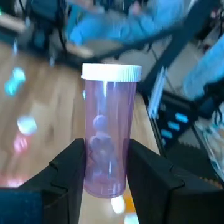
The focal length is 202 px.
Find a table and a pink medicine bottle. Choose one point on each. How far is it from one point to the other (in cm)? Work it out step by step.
Table: pixel (48, 103), depth: about 45.6 cm
Pink medicine bottle: pixel (107, 134), depth: about 9.3 cm
Difference across the image: about 10.7 cm
Depth difference = 45.6 - 9.3 = 36.3 cm
Distance = sqrt(difference across the image^2 + depth difference^2) = sqrt(10.7^2 + 36.3^2) = 37.8 cm
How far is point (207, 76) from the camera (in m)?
2.77
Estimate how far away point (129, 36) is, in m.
1.92
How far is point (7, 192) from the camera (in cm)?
3.5
